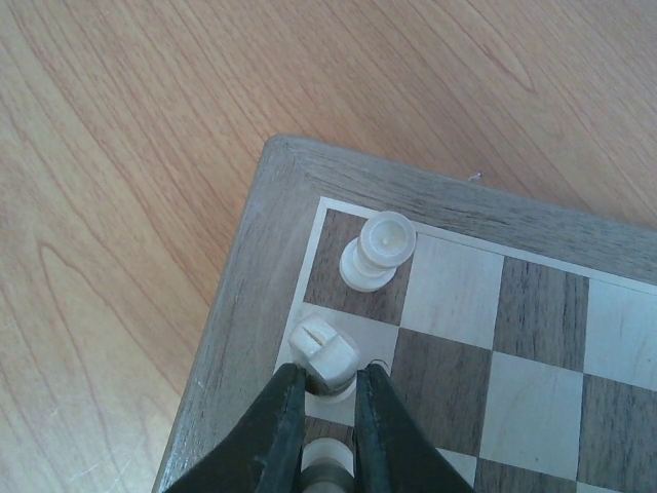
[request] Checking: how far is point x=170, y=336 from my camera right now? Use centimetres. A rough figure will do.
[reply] Estimated at 14 cm.
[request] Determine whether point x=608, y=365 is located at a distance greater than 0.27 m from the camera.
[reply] no
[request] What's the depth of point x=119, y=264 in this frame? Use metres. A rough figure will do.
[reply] Around 0.14 m.
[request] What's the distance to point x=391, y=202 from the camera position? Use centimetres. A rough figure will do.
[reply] 13 cm, roughly.
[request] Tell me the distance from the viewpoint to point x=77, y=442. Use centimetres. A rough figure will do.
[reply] Around 13 cm.
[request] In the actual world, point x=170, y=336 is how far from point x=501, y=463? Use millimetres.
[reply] Roughly 110 mm.
